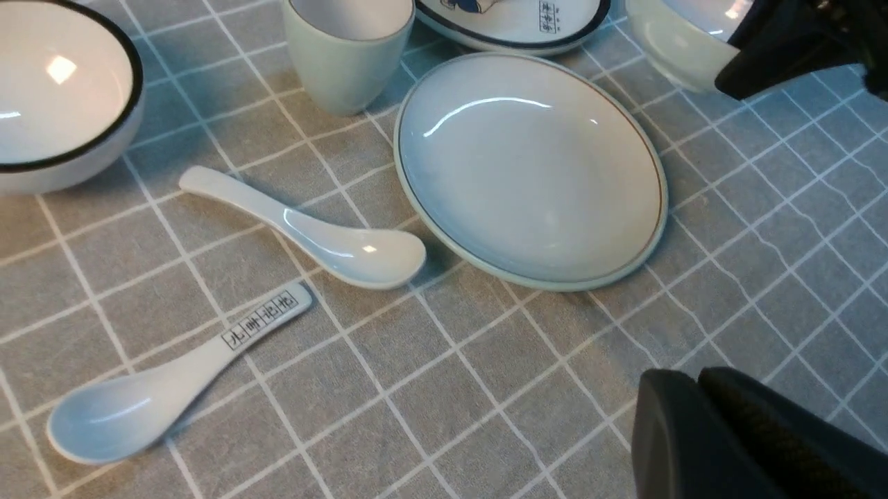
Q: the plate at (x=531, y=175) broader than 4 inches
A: Yes.
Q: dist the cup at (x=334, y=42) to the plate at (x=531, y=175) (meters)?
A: 0.153
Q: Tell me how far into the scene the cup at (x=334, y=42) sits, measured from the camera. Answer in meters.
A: 0.336
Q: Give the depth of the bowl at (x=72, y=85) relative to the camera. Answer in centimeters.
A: 34.0
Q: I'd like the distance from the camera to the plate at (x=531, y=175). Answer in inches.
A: 16.4
